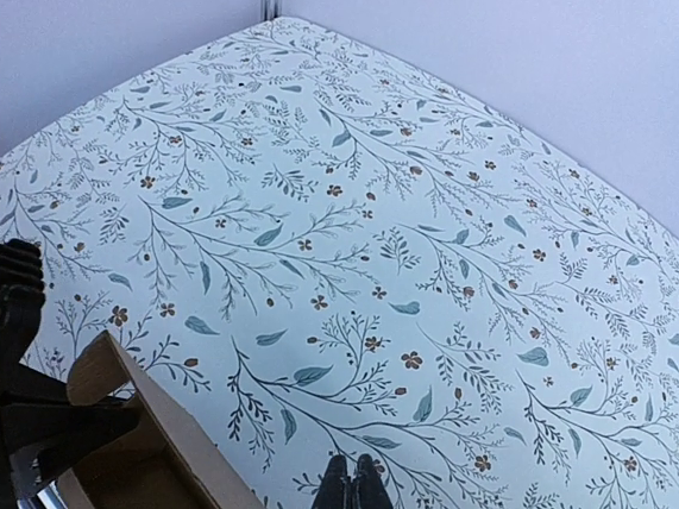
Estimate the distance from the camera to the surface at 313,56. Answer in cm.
60.7 cm
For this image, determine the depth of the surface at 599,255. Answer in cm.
42.3 cm
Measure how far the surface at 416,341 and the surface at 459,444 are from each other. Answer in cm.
9.4 cm
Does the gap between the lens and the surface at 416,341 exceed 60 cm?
no
